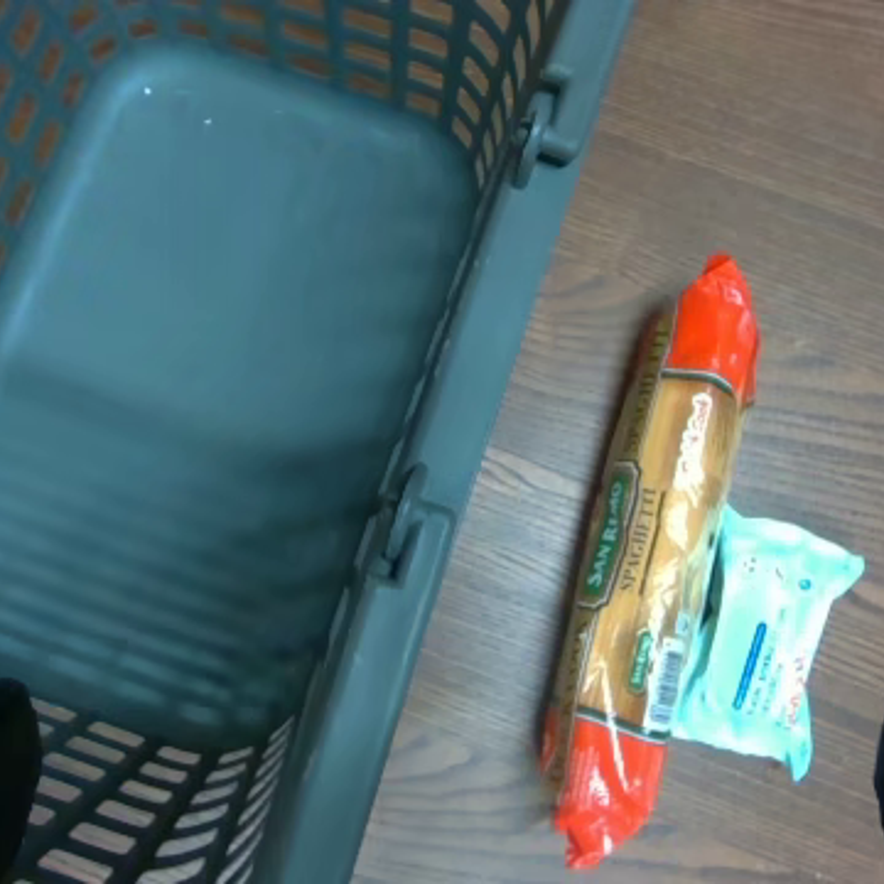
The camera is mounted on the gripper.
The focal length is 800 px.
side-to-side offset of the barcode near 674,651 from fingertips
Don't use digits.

Right: eleven centimetres

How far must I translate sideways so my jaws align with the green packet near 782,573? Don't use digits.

Right: eighteen centimetres

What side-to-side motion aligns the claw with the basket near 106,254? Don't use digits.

Left: nineteen centimetres

